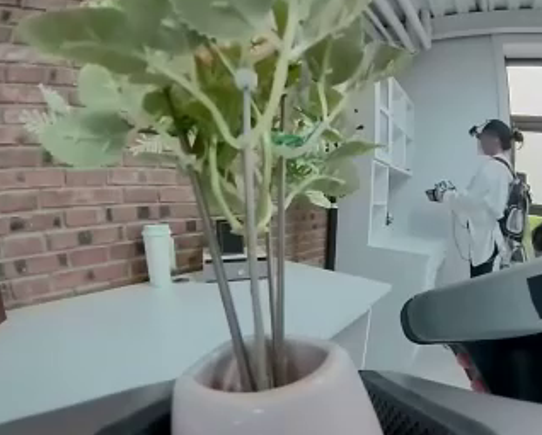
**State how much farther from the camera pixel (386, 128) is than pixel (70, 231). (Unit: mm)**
937 mm.

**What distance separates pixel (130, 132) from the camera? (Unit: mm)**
92 mm.

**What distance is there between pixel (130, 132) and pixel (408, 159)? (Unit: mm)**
2476 mm.

